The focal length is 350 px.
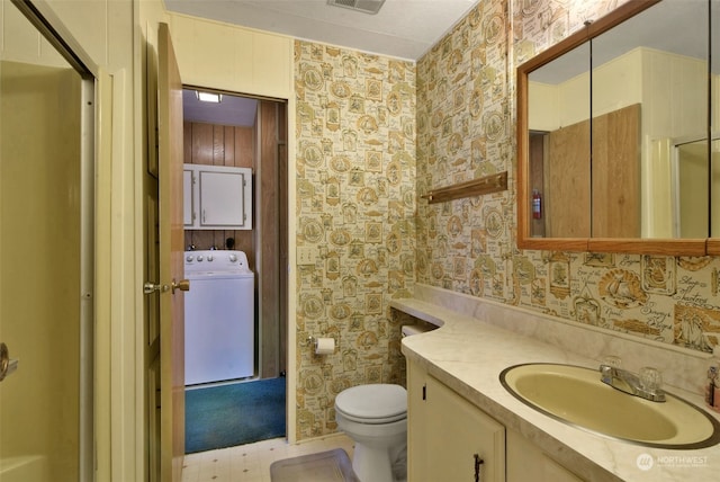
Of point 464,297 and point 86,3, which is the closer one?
point 86,3

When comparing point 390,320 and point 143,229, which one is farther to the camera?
point 390,320

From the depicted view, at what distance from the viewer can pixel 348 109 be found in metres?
2.19

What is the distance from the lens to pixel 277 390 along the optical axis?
286cm

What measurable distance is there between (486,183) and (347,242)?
919 millimetres

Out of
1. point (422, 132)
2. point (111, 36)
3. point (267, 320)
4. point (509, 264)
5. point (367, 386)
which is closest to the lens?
point (111, 36)

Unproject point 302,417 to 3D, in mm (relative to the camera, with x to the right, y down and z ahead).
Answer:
(-354, 1076, 2115)

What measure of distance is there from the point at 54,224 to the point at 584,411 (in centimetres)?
169

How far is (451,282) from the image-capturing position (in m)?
1.98

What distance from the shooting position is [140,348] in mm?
1274

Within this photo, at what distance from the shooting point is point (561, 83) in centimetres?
130

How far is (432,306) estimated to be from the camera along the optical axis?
80.5 inches

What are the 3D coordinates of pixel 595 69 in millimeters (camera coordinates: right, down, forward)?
(802, -584, 1178)

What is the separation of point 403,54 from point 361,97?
41 centimetres

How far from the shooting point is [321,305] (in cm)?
215

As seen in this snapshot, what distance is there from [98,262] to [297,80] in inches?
58.9

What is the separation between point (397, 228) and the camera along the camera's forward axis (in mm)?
2328

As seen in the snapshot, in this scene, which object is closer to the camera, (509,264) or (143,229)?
(143,229)

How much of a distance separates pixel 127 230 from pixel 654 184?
66.5 inches

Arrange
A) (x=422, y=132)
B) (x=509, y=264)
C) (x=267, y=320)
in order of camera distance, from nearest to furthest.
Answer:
(x=509, y=264) → (x=422, y=132) → (x=267, y=320)

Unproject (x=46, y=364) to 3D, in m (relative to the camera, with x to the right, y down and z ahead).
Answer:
(-0.99, 0.39, 1.09)

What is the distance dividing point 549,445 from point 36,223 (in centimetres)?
147

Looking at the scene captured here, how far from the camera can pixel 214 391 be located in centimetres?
282
